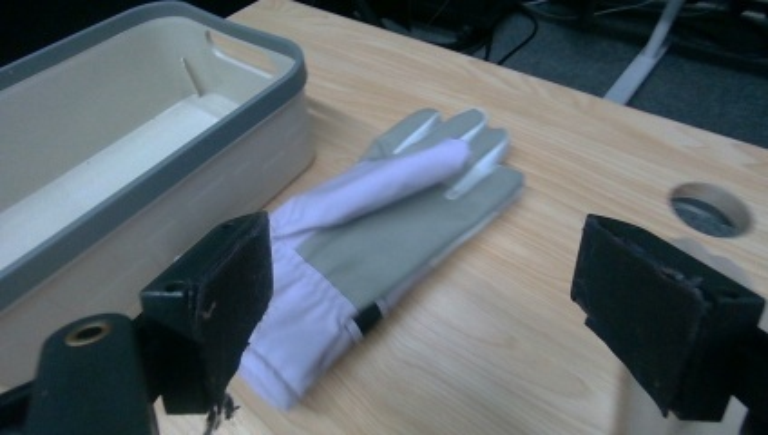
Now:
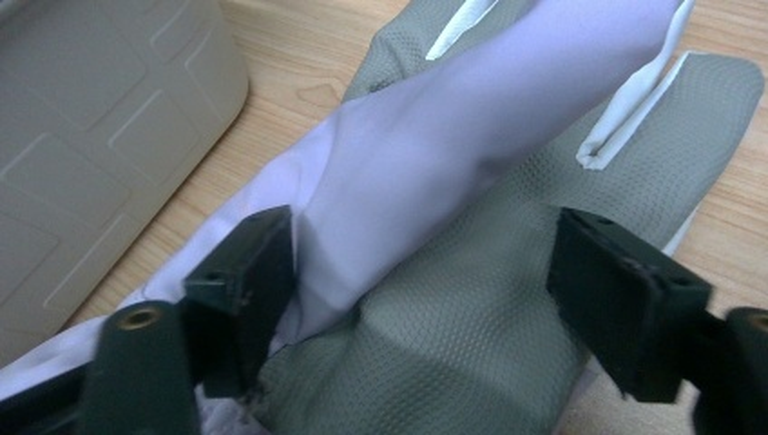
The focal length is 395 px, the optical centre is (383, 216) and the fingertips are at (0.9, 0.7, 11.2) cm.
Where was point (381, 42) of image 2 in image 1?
[376, 142]
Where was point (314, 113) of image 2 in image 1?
[341, 169]
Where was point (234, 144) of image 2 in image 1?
[303, 179]
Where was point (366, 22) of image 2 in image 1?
[374, 132]
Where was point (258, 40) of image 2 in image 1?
[323, 135]
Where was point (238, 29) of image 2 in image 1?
[316, 130]
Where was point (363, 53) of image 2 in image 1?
[368, 146]
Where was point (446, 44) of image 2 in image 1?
[403, 148]
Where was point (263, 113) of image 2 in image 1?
[318, 167]
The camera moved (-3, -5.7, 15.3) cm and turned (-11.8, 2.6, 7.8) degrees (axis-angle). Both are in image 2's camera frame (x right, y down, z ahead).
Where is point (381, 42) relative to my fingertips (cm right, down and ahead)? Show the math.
In image 1: (376, 142)
Lens distortion: small
Corrected for the turn = (376, 142) rotated by (11.8, -2.6, -7.8) degrees = (341, 56)
Parallax in x = 341 − 381 = -40 px
Pixels from centre = 341 − 383 = -42 px
Depth = (focal length × move right − pixels from centre × move ahead) / parallax = (395 × (-3) − (-42) × 15.3) / (-40) = (-1185 − (-642.6)) / (-40) = -542.4 / (-40) = 13.6 cm
Right of the camera = (x − centre x) × depth / focal length = (381 − 383) × 13.6 / 395 = -0.1 cm
Down from the camera = (y − centre y) × depth / focal length = (42 − 216) × 13.6 / 395 = -6.0 cm
From the fingertips = (right, down, depth) − fingertips = (-0.1, -6.0, 13.6) − (0.9, 0.7, 11.2) = (-1.0, -6.7, 2.4) cm
If I closed now, would that point be between the fingertips? no
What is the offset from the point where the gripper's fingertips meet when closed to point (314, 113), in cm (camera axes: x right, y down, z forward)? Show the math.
In image 1: (341, 169)
Lens distortion: small, but the parallax is too slight for a reliable depth
Depth ≈ 14.9 cm
Right of the camera = (x − centre x) × depth / focal length = (314 − 383) × 14.9 / 395 = -2.6 cm
Down from the camera = (y − centre y) × depth / focal length = (113 − 216) × 14.9 / 395 = -3.9 cm
From the fingertips = (right, down, depth) − fingertips = (-2.6, -3.9, 14.9) − (0.9, 0.7, 11.2) = (-3.5, -4.6, 3.7) cm
If I closed now, would that point be between the fingertips? no
